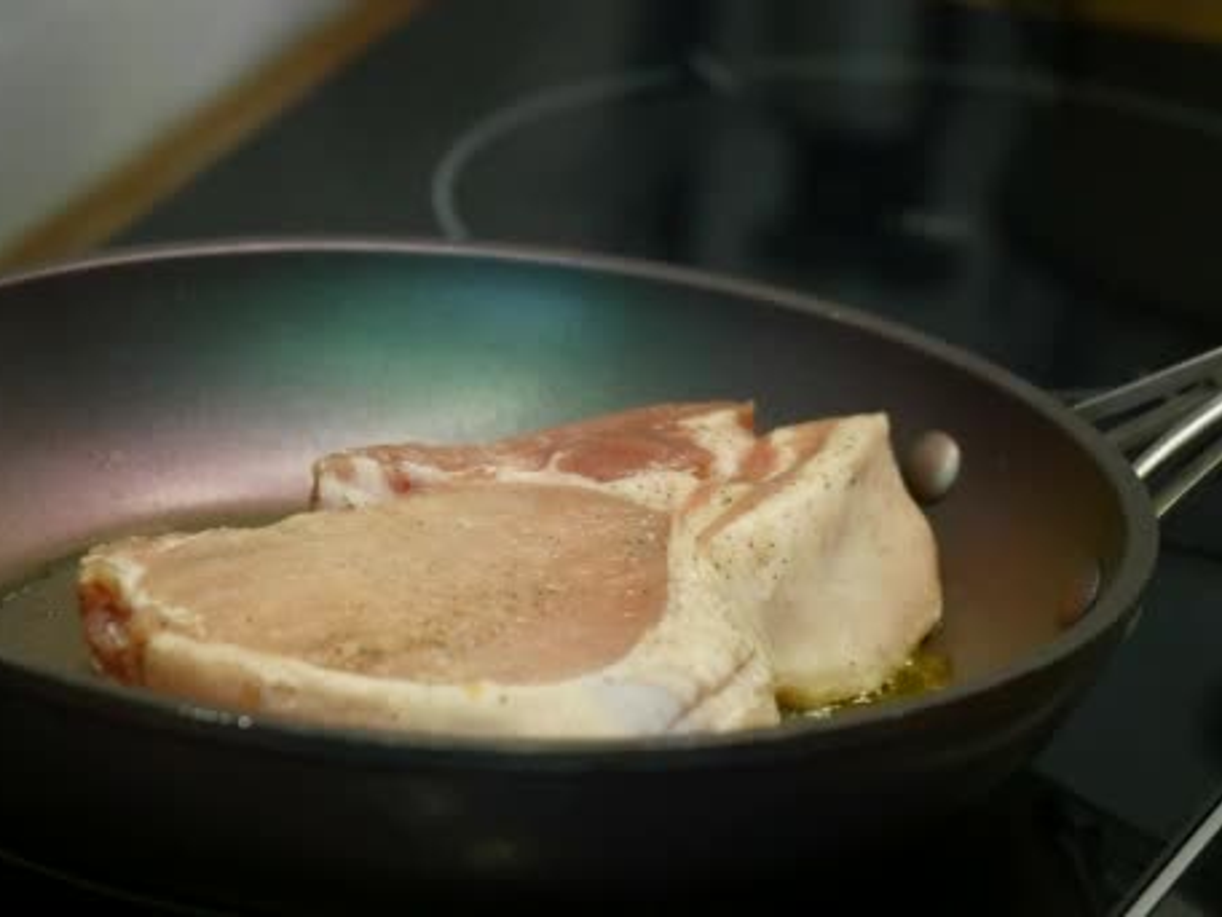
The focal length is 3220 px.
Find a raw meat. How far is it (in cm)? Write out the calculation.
Pixel: (548, 580)
Edge pixels: (89, 620), (933, 548)
Apparent size = sqrt((933 - 89)**2 + (620 - 548)**2) = 847 px
Physical size ~ 18.2 cm
Distance = focal length * physical size / apparent size = 3220 * 18.2 / 847 = 69.2 cm
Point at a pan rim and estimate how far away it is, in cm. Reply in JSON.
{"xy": [403, 741], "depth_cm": 57.4}
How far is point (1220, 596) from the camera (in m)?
0.804
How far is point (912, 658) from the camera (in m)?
0.750
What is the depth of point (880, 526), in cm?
75.3
